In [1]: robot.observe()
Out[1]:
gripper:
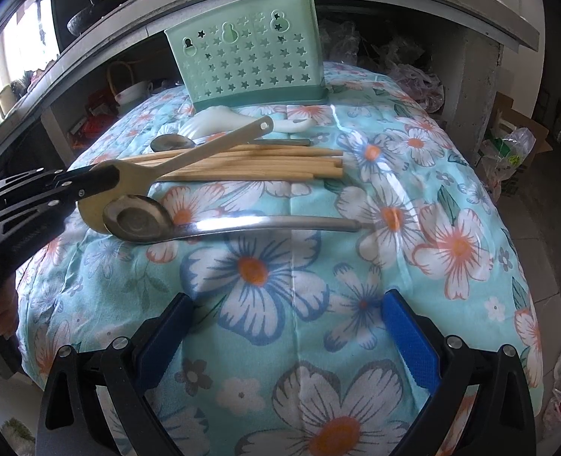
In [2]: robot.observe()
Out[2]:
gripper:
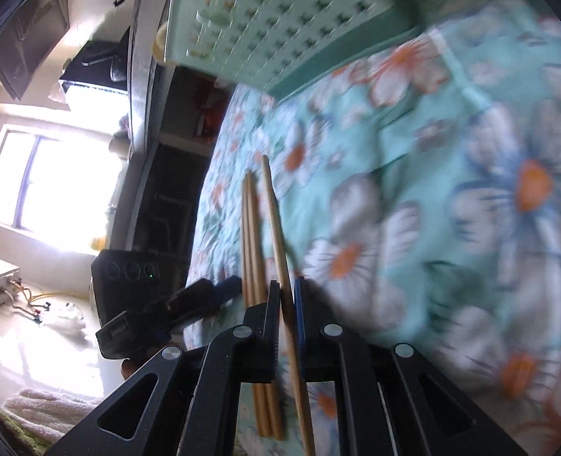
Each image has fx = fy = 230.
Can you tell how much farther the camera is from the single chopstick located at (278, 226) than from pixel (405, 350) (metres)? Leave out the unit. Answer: 0.087
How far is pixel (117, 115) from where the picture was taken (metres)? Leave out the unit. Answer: 1.119
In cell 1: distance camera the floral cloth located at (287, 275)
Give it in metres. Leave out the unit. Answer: 0.110
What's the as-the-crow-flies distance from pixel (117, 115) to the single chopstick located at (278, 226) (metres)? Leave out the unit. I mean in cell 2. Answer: 1.635
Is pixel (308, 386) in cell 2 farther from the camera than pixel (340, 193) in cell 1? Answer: No
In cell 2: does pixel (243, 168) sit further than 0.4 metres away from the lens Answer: No
